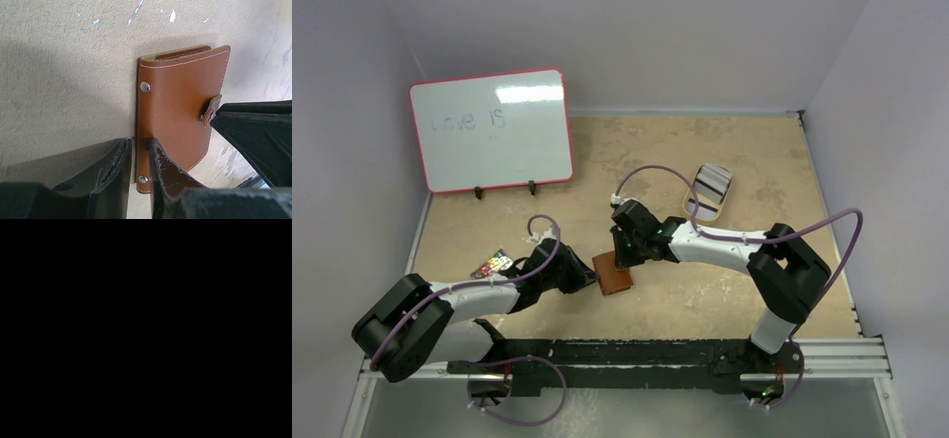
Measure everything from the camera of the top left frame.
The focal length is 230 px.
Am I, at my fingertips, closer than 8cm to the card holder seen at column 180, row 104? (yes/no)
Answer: yes
